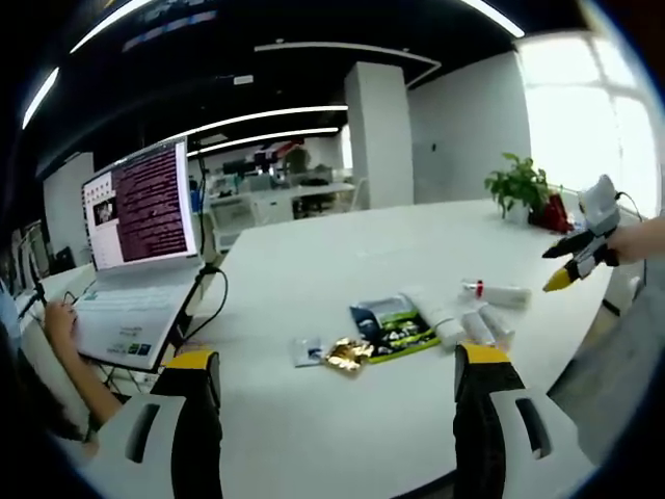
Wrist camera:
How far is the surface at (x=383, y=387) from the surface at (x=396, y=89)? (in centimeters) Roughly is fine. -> Around 345cm, point to point.
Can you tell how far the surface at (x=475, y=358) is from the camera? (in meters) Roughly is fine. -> 0.08m from the camera.
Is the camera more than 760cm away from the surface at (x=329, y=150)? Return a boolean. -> False
